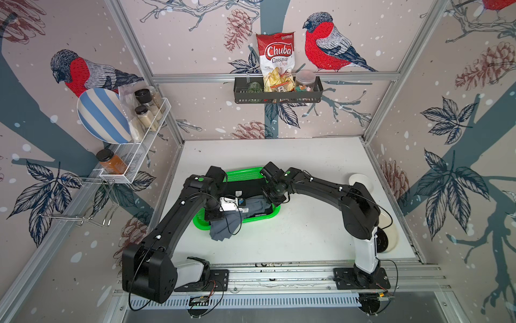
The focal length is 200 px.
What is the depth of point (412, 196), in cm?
90.5
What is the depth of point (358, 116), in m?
1.19
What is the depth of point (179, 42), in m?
0.88
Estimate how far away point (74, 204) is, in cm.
55.8
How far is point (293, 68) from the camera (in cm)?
88.6
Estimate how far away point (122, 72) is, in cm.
79.3
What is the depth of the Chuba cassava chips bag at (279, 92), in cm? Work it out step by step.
Opposite edges: (264, 92), (294, 91)
True size ≈ 14.3 cm
Size in the image = √((294 − 264)² + (92 − 91)²) = 30 px
Distance from the camera = focal length × true size ÷ size in the image = 200 × 14.3 ÷ 30 = 95.3 cm
